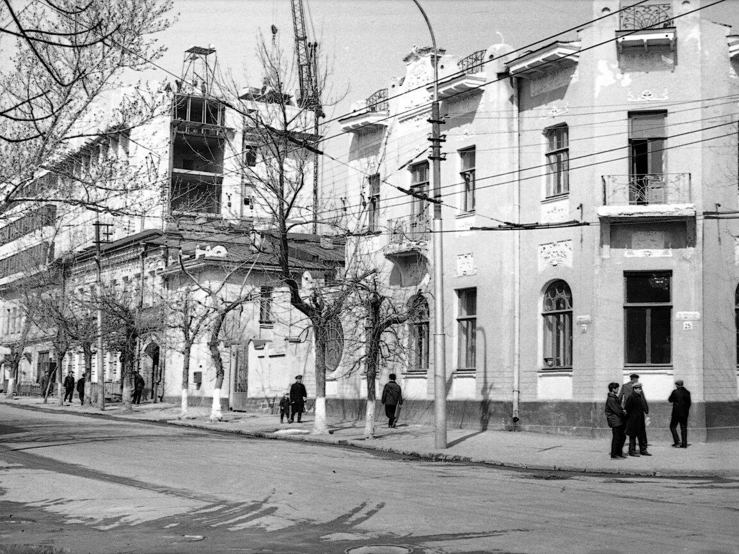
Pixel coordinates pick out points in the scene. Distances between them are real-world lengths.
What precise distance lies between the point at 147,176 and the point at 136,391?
30.1 metres

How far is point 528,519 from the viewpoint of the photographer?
36.2ft

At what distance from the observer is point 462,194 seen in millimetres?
29269

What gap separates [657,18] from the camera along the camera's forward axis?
24475mm

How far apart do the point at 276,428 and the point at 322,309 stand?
18.2 feet

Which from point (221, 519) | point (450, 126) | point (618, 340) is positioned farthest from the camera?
point (450, 126)

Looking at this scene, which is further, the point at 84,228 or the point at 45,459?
the point at 84,228

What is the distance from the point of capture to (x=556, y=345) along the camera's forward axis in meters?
26.1

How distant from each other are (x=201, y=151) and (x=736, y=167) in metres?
58.9

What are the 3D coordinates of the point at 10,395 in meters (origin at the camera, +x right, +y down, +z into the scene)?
(-23.42, 7.74, 61.32)

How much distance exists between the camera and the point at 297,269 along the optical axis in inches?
1372

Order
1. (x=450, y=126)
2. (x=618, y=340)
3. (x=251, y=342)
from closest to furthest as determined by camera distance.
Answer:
1. (x=618, y=340)
2. (x=450, y=126)
3. (x=251, y=342)

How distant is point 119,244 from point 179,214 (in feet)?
106

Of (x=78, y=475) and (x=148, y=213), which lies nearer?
(x=78, y=475)

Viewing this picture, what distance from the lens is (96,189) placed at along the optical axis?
66.4ft

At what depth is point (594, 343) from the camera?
966 inches

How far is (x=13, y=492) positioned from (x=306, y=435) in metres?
14.0

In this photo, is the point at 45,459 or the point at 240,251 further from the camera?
the point at 240,251

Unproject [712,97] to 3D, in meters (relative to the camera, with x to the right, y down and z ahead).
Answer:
(8.89, -4.65, 24.08)

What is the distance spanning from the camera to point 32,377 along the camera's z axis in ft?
241

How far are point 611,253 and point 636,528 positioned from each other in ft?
49.4

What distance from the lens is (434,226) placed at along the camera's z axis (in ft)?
75.7

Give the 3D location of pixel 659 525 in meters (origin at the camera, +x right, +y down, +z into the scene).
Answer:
(3.32, 2.84, 10.61)
